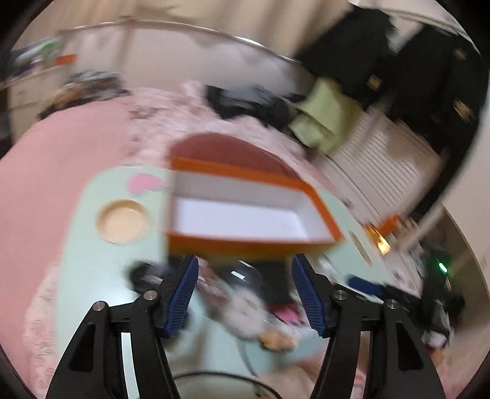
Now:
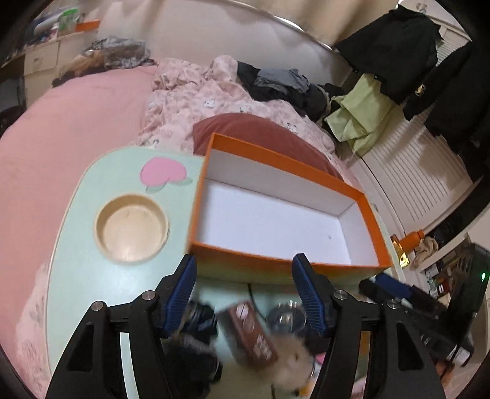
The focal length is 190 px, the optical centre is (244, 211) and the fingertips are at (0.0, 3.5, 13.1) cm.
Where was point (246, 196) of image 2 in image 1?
[210, 203]
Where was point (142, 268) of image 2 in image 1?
[133, 247]
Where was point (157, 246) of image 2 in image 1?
[142, 232]
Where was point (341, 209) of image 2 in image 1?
[293, 201]
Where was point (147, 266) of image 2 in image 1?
[136, 246]
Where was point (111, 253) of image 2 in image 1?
[109, 239]
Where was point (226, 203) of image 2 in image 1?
[192, 209]
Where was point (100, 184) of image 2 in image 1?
[97, 195]
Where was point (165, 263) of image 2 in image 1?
[150, 244]
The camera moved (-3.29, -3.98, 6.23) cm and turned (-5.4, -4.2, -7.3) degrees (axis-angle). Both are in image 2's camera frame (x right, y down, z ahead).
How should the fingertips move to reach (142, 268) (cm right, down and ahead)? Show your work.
Same point in image 1: (133, 247)
Lens distortion: too large to triangulate
Depth by eye: about 13.5 cm
Right of the camera: about -8.4 cm
Down from the camera: about 4.7 cm
From the fingertips = (right, down, depth) - fingertips = (-8.4, 4.7, 13.5) - (0.0, 3.5, 13.1) = (-8.4, 1.2, 0.4) cm
If I closed now, would that point be between the fingertips? no
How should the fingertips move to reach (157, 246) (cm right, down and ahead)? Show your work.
Same point in image 1: (142, 232)
Lens distortion: significant, but it mostly cancels in the depth
Without the rotation = (142, 232) rotated by (5.4, 4.2, 7.3) degrees = (159, 202)
Parallax in y = 202 - 246 = -44 px
Pixels from centre = 202 - 211 = -9 px
Depth = (focal length * move down - pixels from centre * move ahead) / parallax = (190 * (-3.98) - (-9) * 6.23) / (-44) = (-756.2 - (-56.07)) / (-44) = -700.13 / (-44) = 15.9 cm
Right of the camera: about -8.0 cm
Down from the camera: about 3.2 cm
From the fingertips = (right, down, depth) - fingertips = (-8.0, 3.2, 15.9) - (0.0, 3.5, 13.1) = (-8.0, -0.3, 2.8) cm
If I closed now, would that point be between the fingertips? no
